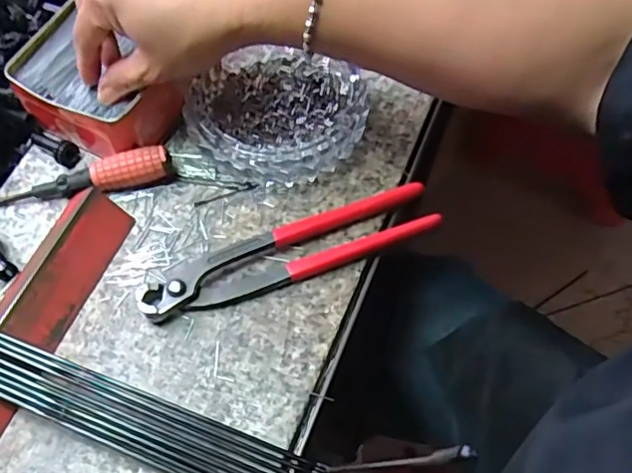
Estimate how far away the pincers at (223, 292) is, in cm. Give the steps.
Edge pixels: (145, 316), (436, 218)
Physical size ≈ 19.7 cm
Size in the image = √((436 - 145)² + (316 - 218)²) = 307 px
Focal length ≈ 580 px
Depth = focal length · physical size / size in the image = 580 · 19.7 / 307 = 37.2 cm
